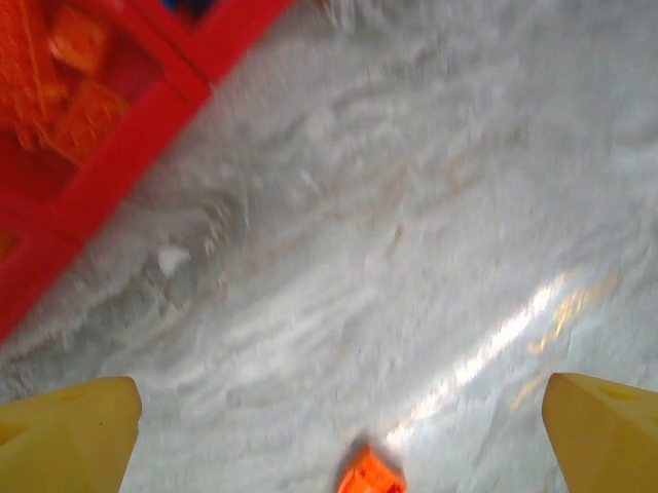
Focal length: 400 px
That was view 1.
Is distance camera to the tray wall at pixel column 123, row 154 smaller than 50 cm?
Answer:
yes
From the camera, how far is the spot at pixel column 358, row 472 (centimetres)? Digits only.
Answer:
25.0
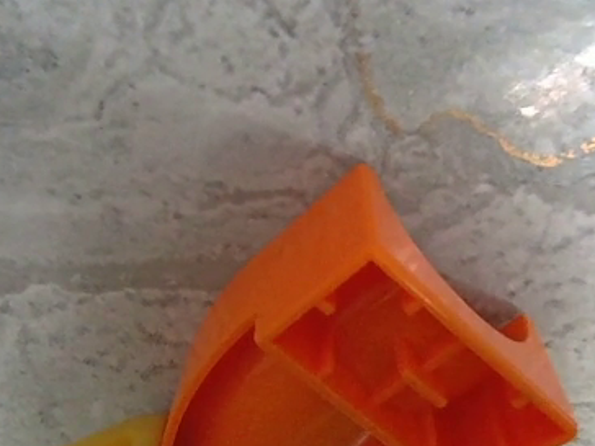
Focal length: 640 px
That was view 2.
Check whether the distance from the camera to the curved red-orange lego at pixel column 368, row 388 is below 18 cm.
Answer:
yes
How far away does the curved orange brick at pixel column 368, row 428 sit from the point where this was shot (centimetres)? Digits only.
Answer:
7.0
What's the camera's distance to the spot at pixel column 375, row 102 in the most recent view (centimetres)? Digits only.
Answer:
6.9
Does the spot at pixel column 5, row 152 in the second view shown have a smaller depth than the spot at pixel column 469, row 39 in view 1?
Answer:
yes
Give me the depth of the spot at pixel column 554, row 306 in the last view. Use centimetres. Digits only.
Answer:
8.1
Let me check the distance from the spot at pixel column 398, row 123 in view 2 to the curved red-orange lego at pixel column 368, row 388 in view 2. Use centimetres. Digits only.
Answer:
2.9
